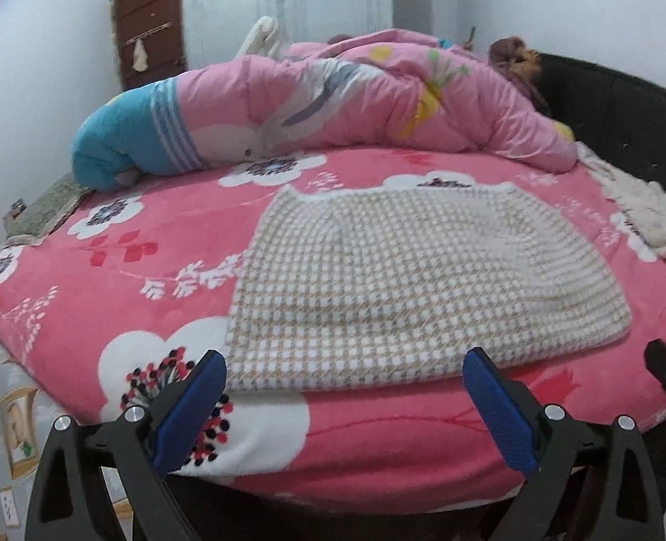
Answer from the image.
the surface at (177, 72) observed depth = 73.2 inches
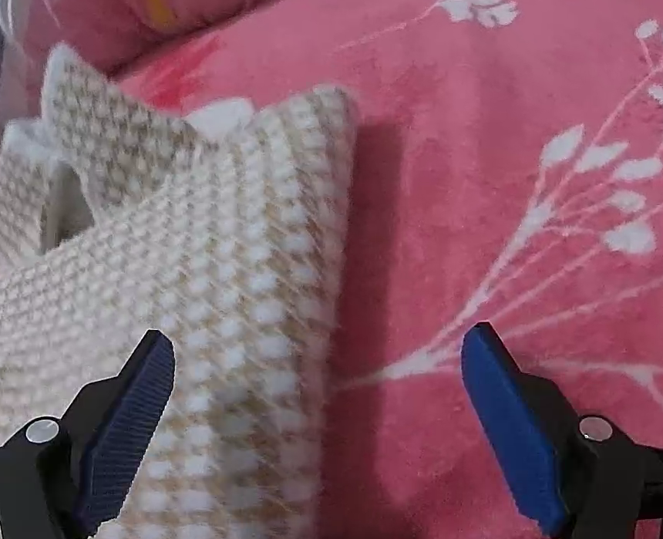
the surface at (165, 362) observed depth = 4.5 inches
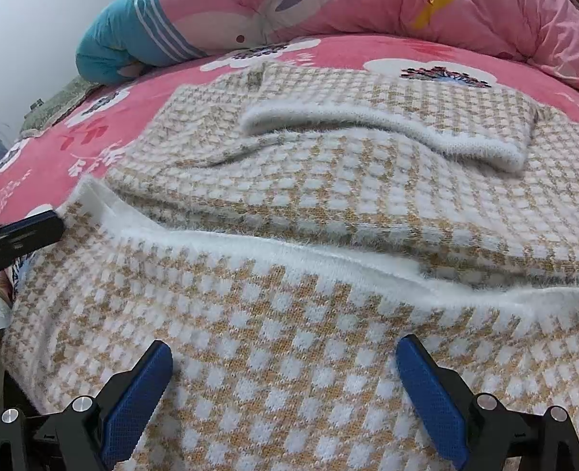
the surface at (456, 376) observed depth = 2.9 inches
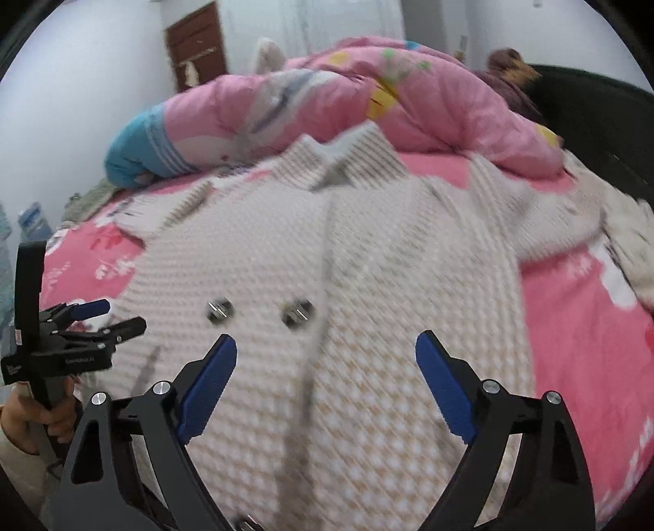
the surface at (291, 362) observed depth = 6.6 inches
